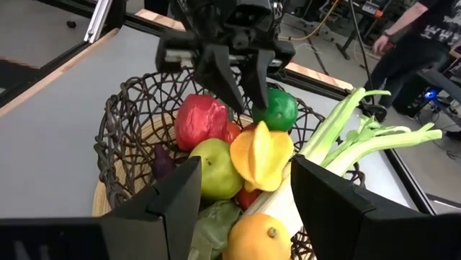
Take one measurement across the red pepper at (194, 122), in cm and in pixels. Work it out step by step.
Actual span ≈ 7.4 cm
Endpoints: (174, 122), (227, 122)
Span in the image = 227 - 174 = 53 px
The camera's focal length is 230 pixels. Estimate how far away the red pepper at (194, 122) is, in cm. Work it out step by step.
Distance = focal length × actual span / span in the image = 230 × 7.4 / 53 = 32.1 cm
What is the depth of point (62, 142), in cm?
31.1
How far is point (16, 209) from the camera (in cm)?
24.0
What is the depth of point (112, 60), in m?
0.478
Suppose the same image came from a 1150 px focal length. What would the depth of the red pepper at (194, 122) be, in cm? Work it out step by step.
Distance = focal length × actual span / span in the image = 1150 × 7.4 / 53 = 160.6 cm
